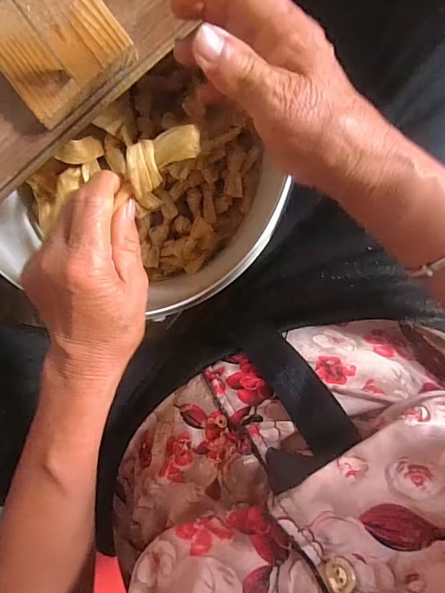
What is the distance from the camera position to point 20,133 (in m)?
0.324

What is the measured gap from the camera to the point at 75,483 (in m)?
0.277

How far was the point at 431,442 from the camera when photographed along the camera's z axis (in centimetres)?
21.0

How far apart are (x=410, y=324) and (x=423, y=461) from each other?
0.158 m

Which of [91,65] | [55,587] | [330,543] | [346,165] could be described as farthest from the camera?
[91,65]

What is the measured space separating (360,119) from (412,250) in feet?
0.295

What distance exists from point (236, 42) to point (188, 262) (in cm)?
29.8

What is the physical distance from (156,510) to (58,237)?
20.1cm

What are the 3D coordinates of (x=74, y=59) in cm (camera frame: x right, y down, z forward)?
(-10.8, -17.3, 30.1)

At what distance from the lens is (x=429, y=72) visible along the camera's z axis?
0.323 meters

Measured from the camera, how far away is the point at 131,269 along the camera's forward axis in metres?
0.265

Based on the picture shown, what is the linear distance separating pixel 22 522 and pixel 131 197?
227 millimetres

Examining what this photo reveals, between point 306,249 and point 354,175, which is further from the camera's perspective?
point 306,249

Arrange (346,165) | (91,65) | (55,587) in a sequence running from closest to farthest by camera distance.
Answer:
(346,165)
(55,587)
(91,65)

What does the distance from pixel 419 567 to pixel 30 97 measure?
0.362 metres

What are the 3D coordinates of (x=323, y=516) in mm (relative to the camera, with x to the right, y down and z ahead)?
(47, 105, 213)

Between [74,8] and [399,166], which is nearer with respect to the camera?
[399,166]

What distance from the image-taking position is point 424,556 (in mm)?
194

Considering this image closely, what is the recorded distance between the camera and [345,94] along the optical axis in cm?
22.9

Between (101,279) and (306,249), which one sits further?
(306,249)

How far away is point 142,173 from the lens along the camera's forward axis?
254 millimetres

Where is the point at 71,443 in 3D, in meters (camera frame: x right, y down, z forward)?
(-0.097, 0.094, 0.266)

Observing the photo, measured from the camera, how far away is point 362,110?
9.18 inches
